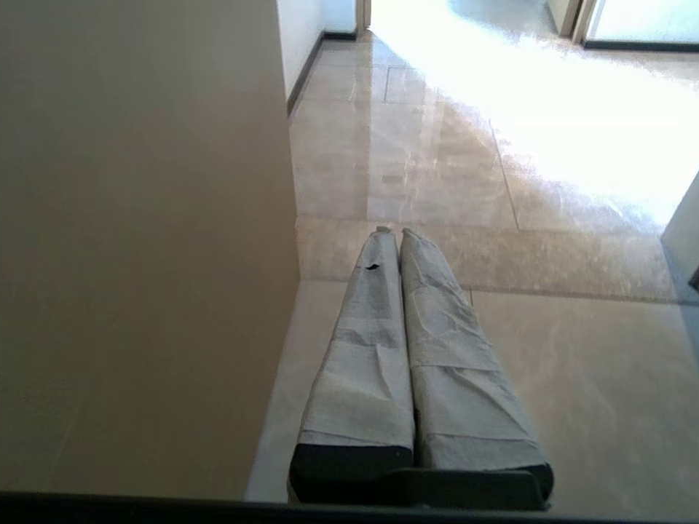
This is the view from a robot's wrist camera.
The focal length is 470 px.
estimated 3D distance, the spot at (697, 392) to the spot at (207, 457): 3.0 ft
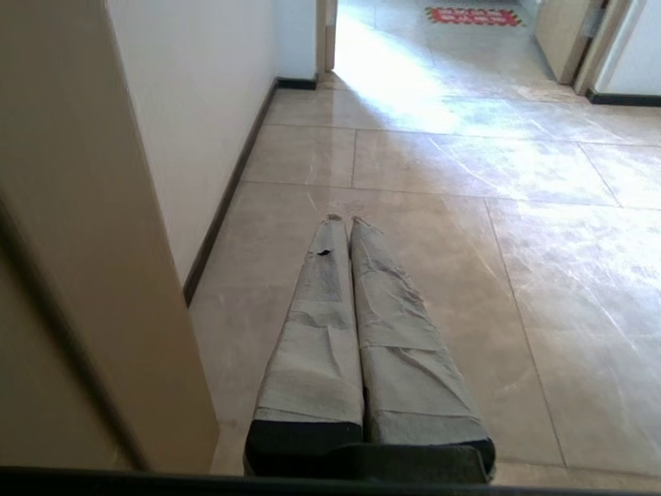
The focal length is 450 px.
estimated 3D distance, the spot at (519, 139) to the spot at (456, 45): 3.6 ft
